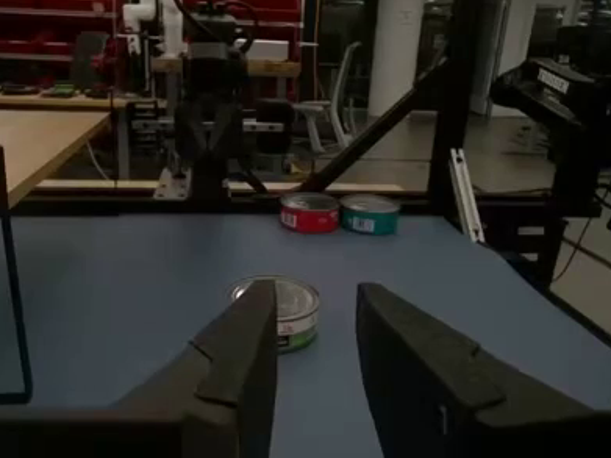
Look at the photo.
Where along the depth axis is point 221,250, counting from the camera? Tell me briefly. Roughly 648 mm.
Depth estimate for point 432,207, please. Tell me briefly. It's roughly 854 mm from the lens.
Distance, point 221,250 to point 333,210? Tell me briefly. Just about 183 mm.
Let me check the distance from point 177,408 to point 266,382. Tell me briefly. They're about 27 mm apart.
